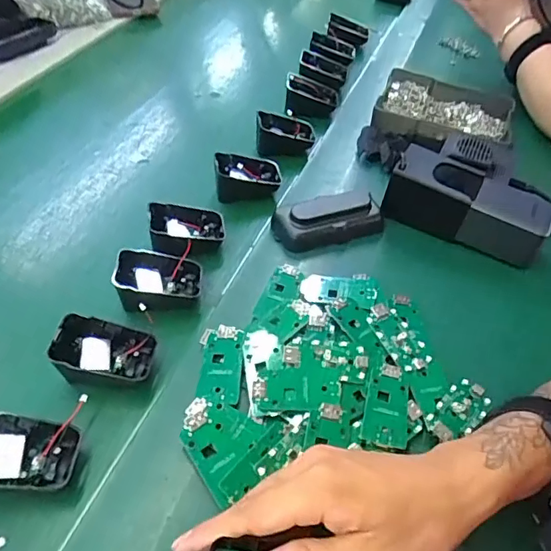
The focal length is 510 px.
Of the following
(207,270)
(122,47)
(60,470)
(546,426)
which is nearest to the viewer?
(546,426)

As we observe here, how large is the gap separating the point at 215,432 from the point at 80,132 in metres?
0.64

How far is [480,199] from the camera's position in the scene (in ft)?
1.51

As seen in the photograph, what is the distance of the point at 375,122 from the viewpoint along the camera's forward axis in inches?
23.21

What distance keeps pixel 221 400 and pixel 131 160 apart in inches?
13.35

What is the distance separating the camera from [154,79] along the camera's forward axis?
2.976 feet

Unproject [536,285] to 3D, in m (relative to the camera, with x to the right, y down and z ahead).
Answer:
(0.255, 0.009, 0.479)

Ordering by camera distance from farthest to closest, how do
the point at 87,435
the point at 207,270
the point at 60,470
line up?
the point at 207,270 > the point at 87,435 > the point at 60,470

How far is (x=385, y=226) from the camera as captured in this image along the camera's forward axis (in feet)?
1.68

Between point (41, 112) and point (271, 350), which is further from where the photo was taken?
point (41, 112)

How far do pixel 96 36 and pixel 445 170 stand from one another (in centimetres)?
64.2

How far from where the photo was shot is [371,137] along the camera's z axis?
58.5cm

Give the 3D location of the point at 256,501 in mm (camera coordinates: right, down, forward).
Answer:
(-9, 114, 256)

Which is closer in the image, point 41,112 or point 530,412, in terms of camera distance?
point 530,412

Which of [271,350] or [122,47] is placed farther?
[122,47]

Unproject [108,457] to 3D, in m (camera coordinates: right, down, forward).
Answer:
(-0.115, 0.126, 0.360)

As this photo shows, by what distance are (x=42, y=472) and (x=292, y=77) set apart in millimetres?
517

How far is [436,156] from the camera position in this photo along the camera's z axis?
501 millimetres

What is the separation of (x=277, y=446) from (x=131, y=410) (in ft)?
0.37

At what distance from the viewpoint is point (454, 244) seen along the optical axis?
49.7cm

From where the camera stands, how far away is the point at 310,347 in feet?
1.27

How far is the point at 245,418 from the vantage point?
0.36 m

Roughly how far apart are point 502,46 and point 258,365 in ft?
1.91
